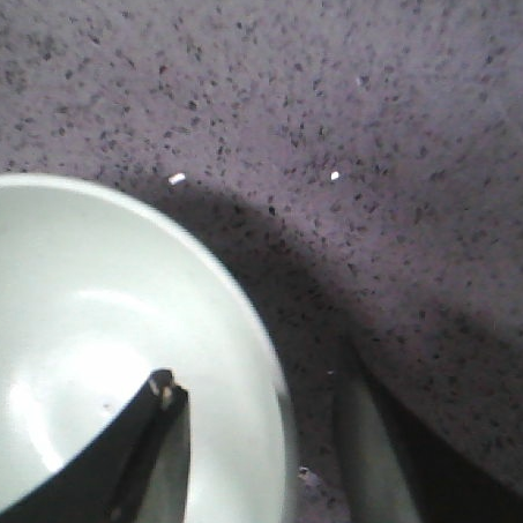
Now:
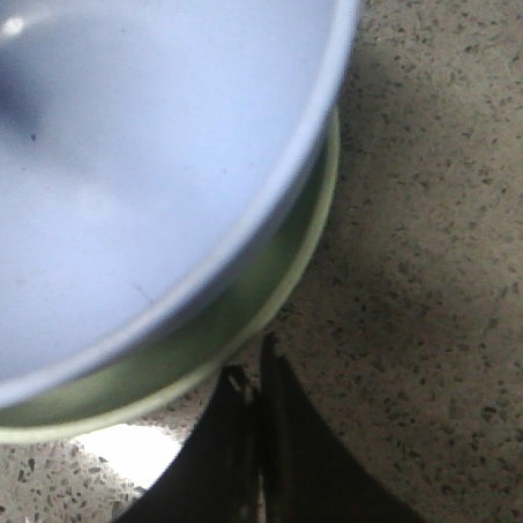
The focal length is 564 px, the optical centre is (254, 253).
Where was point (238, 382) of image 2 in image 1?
on the gripper
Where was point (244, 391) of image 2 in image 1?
on the gripper
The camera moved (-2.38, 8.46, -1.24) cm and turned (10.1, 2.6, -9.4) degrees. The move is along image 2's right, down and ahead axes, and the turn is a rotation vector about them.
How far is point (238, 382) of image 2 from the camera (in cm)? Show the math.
In image 1: it moves with the camera, so can't triangulate
Depth by eye ≈ 10.4 cm
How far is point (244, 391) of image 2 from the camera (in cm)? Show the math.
In image 1: it moves with the camera, so can't triangulate
Depth by eye ≈ 10.0 cm
